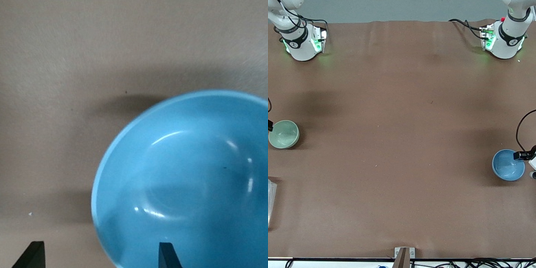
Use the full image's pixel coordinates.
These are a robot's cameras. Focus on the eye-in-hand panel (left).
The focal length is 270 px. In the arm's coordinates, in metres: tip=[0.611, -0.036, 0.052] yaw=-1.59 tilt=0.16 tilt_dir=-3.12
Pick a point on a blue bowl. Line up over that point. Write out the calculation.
Blue bowl: at (205, 194)
Spot straight below the gripper: (104, 223)
Gap right in the picture ≈ 0.078 m
Gap up in the picture ≈ 0.026 m
Picture right, in the arm's axes = (cos(yaw), sin(yaw)) = (cos(-1.59), sin(-1.59)) = (-0.019, -1.000)
Picture up, in the arm's axes = (-sin(yaw), cos(yaw)) = (1.000, -0.019)
Move = gap right * picture right + gap up * picture up = 0.078 * (-0.019, -1.000) + 0.026 * (1.000, -0.019) = (0.025, -0.078) m
New position = tip + move = (0.611, -0.036) + (0.025, -0.078) = (0.636, -0.114) m
Length of the move = sqrt(0.025^2 + (-0.078)^2) = 0.082 m
Lined up to begin with (within 0.02 m)? 0.082 >= 0.02, so no
